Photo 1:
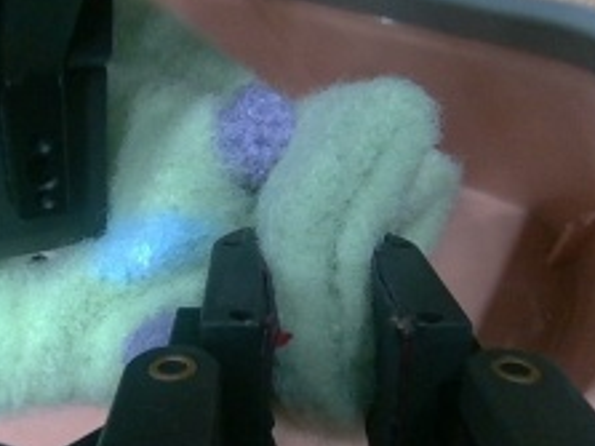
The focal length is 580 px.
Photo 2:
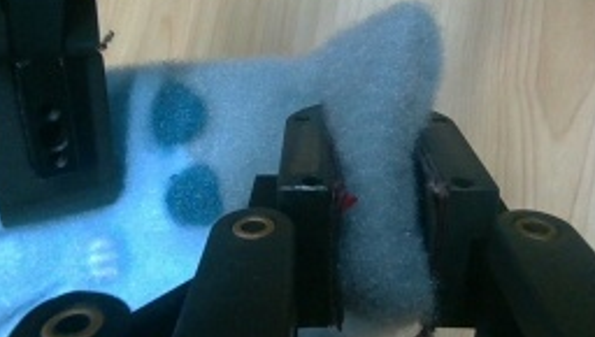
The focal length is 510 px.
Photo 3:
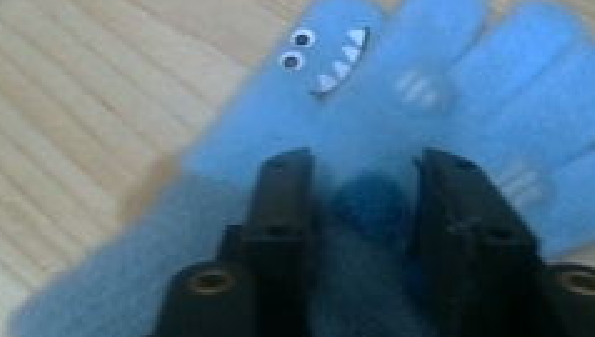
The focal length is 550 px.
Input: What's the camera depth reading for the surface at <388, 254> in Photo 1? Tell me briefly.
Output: Around 9.4cm.
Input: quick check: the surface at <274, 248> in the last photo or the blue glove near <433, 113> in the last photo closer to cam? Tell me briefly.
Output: The surface at <274, 248> in the last photo.
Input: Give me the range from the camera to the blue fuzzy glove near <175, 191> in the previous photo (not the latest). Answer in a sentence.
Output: I'd say 10.6cm.
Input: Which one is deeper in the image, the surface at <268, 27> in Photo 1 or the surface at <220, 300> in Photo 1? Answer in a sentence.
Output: I'd go with the surface at <268, 27> in Photo 1.
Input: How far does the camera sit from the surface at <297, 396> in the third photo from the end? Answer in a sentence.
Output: Its depth is about 9.2cm.
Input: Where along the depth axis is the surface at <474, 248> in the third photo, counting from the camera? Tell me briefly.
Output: 7.1cm from the camera.
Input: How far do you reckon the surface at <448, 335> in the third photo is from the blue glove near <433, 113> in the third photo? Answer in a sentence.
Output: It's about 4.6cm.
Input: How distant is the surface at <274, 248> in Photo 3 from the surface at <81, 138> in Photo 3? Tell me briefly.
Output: Straight line: 7.1cm.
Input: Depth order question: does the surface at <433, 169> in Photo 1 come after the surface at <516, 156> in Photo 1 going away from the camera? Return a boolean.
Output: False
